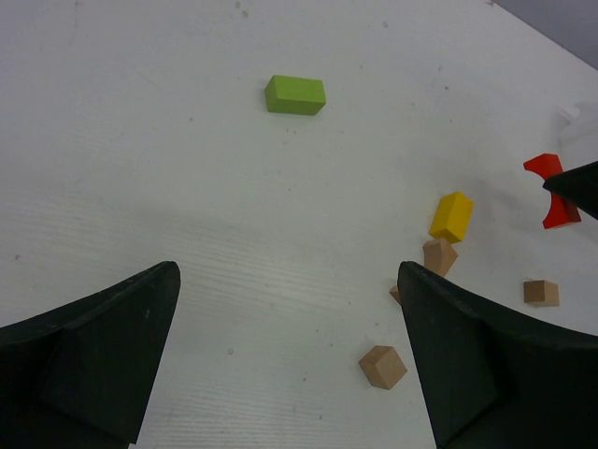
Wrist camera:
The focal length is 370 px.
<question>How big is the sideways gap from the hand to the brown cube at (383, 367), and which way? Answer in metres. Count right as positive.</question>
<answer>+0.071</answer>
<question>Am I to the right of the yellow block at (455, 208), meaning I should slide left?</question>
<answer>No</answer>
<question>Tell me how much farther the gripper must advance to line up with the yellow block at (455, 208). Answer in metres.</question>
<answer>0.175</answer>
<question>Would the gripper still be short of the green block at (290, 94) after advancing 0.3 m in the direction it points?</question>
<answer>No</answer>
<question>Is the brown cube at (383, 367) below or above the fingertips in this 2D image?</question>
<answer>Below</answer>
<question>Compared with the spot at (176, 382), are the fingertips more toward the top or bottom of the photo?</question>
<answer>Top</answer>
